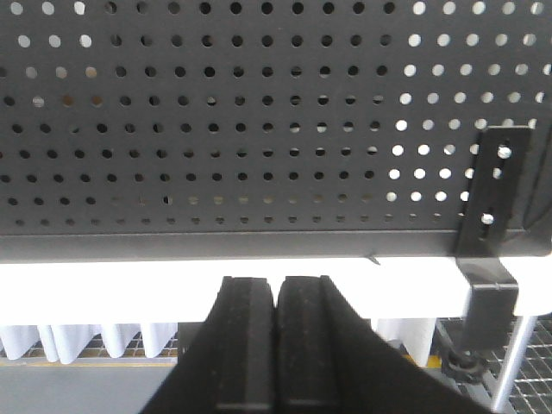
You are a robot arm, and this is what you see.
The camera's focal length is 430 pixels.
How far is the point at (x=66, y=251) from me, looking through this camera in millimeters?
Approx. 292 millimeters.
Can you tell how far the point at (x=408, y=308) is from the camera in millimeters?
Approx. 280 millimeters.
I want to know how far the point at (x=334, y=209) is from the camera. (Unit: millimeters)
Approx. 279 millimeters.
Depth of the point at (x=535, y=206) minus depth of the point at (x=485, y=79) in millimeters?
Approx. 38 millimeters.
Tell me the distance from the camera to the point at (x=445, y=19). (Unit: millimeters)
Approx. 228 millimeters.
